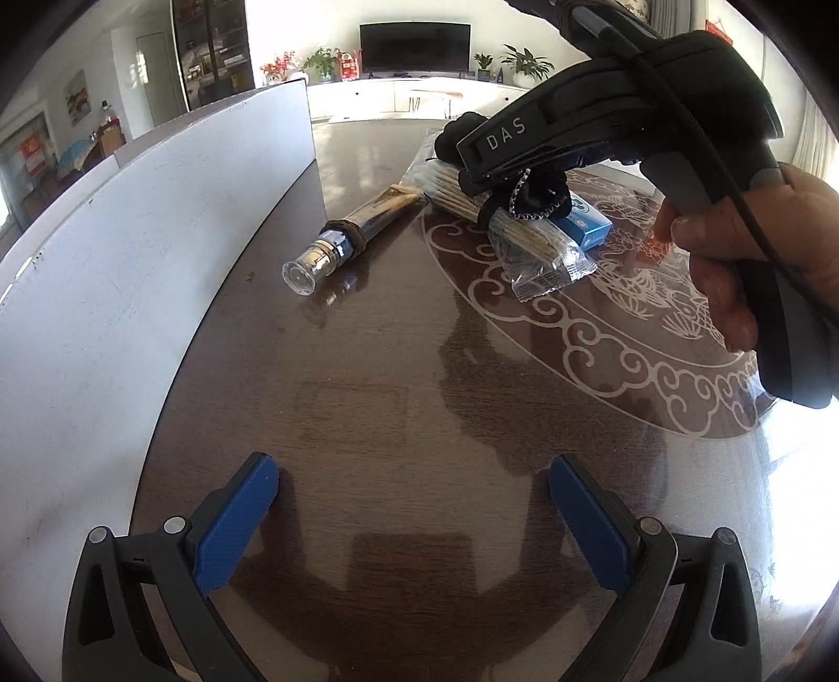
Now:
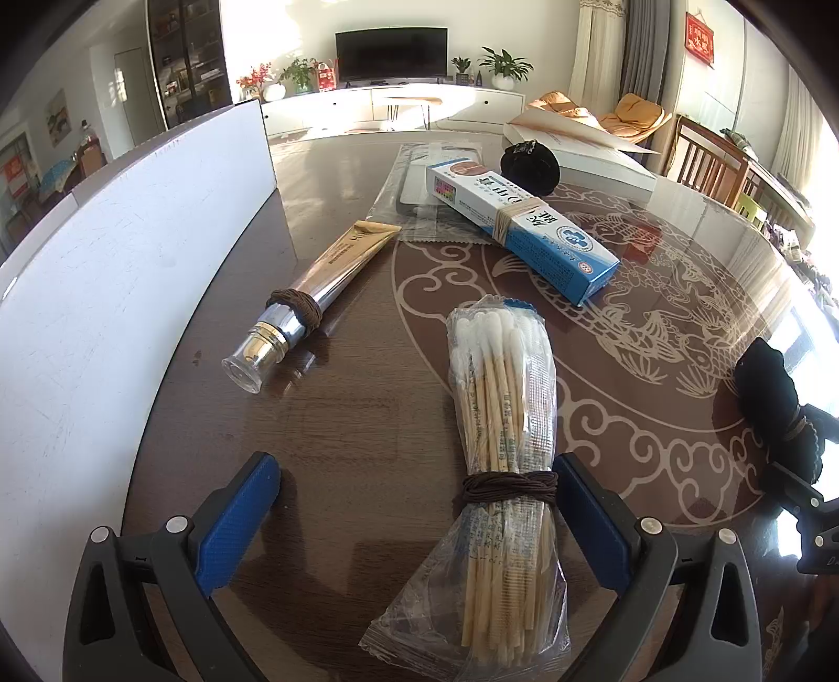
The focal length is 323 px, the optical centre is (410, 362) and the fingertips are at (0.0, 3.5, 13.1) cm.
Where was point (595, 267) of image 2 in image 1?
[590, 224]
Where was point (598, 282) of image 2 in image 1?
[592, 236]
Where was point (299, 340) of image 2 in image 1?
[347, 259]
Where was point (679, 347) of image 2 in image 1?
[666, 298]
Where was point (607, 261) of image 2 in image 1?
[601, 221]
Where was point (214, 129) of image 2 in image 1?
[261, 102]
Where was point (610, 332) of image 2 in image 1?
[602, 277]
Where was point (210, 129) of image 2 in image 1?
[257, 101]
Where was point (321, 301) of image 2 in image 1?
[365, 233]
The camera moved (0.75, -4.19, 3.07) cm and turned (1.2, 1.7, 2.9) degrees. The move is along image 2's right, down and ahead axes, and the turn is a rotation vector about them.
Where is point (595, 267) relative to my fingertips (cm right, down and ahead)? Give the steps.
Match in image 1: (590, 224)
Lens distortion: too large to triangulate
Depth ≈ 15.2 cm
Right of the camera ≈ 10.2 cm
Down from the camera ≈ -5.3 cm
Offset = (right, down, depth) - fingertips = (10.2, -5.3, 15.2) - (0.0, 3.5, 13.1) = (10.2, -8.8, 2.1) cm
If I closed now, would that point be between the fingertips? no
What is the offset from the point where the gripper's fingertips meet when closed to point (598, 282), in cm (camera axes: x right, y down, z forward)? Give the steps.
Match in image 1: (592, 236)
Lens distortion: too large to triangulate
Depth ≈ 15.5 cm
Right of the camera ≈ 10.5 cm
Down from the camera ≈ -4.5 cm
Offset = (right, down, depth) - fingertips = (10.5, -4.5, 15.5) - (0.0, 3.5, 13.1) = (10.5, -8.0, 2.4) cm
If I closed now, would that point be between the fingertips? no
